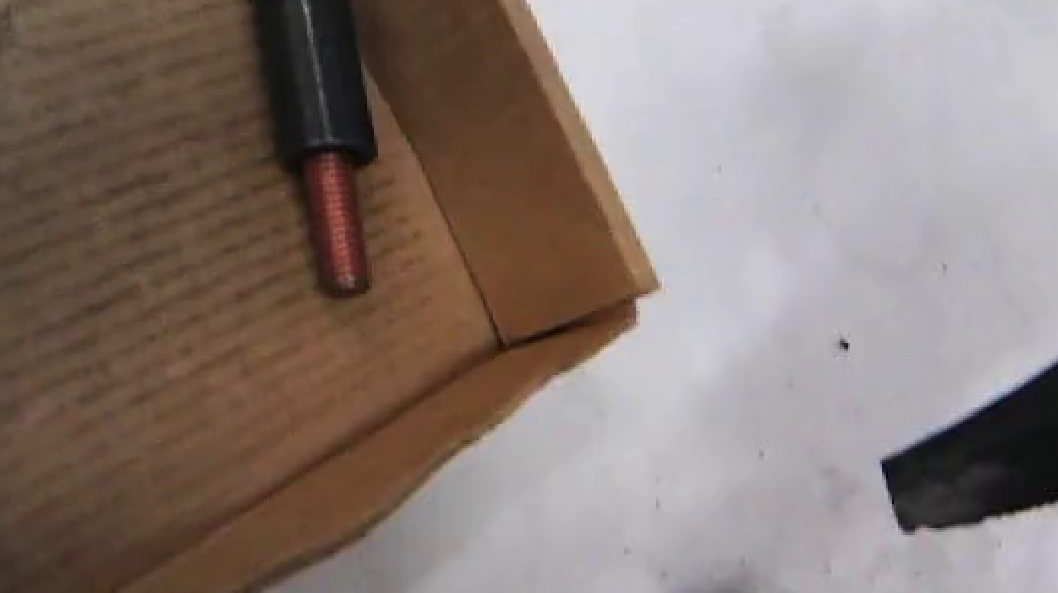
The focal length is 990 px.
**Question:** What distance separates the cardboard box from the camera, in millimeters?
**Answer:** The camera is 159 millimeters from the cardboard box.

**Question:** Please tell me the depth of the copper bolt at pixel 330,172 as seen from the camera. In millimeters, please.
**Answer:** The depth is 176 millimeters.

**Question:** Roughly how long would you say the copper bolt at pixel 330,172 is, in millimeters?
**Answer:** 25 millimeters.

